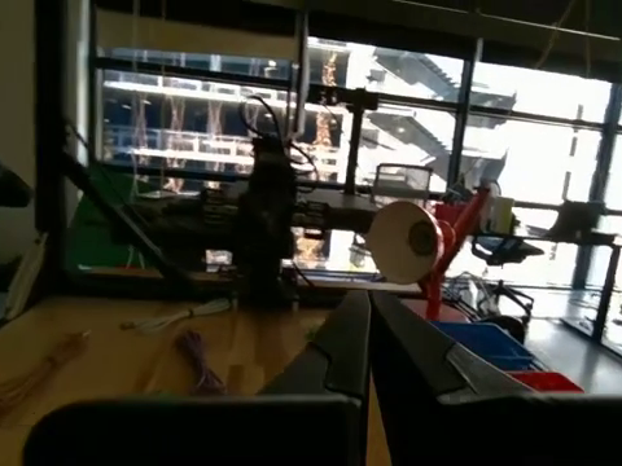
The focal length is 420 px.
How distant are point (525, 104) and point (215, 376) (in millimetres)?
4137

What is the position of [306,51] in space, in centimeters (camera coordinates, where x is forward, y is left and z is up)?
(352.2, 3.4, 152.8)

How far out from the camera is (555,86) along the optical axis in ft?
12.409

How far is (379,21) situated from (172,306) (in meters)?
3.346

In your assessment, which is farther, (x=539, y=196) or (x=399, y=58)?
(x=539, y=196)

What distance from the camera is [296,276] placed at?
0.825m

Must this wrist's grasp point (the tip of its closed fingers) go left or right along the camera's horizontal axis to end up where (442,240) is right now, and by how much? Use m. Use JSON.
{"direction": "right", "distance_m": 0.199}

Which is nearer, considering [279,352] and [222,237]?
[279,352]

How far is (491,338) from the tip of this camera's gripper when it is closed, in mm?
557

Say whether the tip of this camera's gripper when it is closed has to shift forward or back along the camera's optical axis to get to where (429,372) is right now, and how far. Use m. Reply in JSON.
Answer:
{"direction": "back", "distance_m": 0.045}

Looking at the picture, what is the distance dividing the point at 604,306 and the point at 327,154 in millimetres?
2421

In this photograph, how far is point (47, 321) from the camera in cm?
63.0

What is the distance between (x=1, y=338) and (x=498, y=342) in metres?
0.671

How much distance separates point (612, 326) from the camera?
10.520 ft

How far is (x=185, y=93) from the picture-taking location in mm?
3495

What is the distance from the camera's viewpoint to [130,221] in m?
0.731

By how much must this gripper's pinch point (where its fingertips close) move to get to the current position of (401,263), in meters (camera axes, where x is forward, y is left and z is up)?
(0.561, -0.129, -0.031)

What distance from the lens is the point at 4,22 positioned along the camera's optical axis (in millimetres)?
2287

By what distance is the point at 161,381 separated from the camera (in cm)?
49.8

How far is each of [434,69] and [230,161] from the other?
1.954m

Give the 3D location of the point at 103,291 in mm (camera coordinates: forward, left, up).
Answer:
(745, 360, -103)

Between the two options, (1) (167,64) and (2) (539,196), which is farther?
(2) (539,196)

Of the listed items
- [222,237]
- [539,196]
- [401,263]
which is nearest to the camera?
[401,263]

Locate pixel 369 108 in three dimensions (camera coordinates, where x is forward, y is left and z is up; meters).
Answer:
(1.473, -0.210, 0.441)

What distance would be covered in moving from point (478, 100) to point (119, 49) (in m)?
3.076

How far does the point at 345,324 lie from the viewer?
8.3 centimetres

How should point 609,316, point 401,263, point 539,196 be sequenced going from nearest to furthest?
1. point 401,263
2. point 609,316
3. point 539,196
